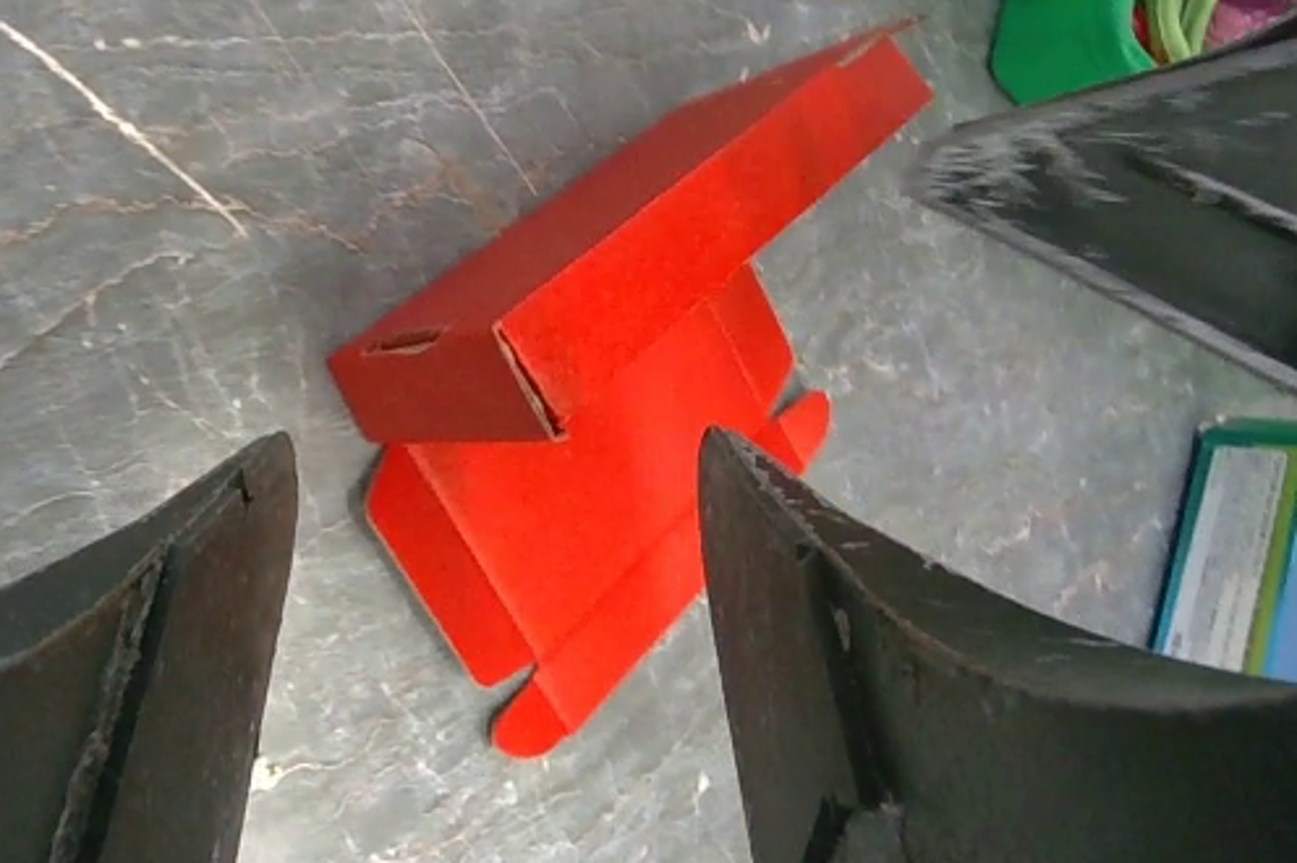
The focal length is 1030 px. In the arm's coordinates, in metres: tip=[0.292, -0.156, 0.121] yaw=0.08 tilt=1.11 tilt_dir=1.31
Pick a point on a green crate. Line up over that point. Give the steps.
Green crate: at (1062, 40)
Where the gripper would land: (231, 463)
Error right in the picture ≈ 0.322 m
Error up in the picture ≈ 0.169 m
Picture right, in the arm's axes = (cos(yaw), sin(yaw)) = (cos(0.08), sin(0.08)) = (0.997, 0.080)
Picture up, in the arm's axes = (-sin(yaw), cos(yaw)) = (-0.080, 0.997)
Move = error right * picture right + error up * picture up = 0.322 * (0.997, 0.080) + 0.169 * (-0.080, 0.997) = (0.308, 0.194) m
Target = tip + move = (0.292, -0.156) + (0.308, 0.194) = (0.600, 0.038) m
Distance to move = sqrt(0.308^2 + 0.194^2) = 0.364 m
Already lined up (within 0.02 m)? 0.364 >= 0.02, so no
